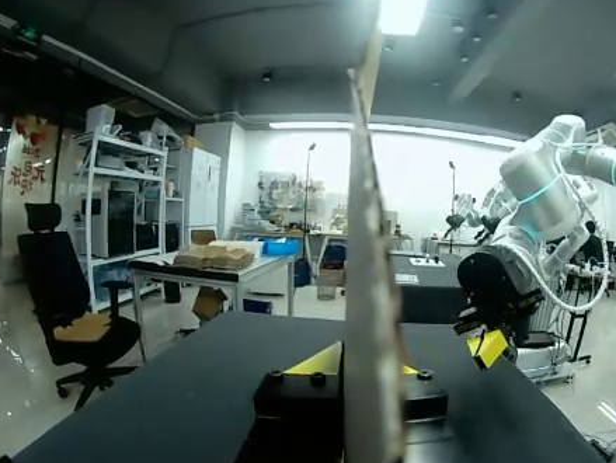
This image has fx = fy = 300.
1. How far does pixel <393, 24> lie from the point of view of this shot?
1.79 m
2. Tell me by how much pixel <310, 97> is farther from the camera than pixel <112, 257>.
2.12 m
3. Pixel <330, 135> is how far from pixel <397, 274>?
4.07 m
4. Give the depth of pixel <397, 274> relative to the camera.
1.36 m
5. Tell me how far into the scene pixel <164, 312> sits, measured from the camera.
2.79 m
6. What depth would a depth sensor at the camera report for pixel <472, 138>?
4.42 m
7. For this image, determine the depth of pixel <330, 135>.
4.97 m
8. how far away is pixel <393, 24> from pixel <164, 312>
3.38 m
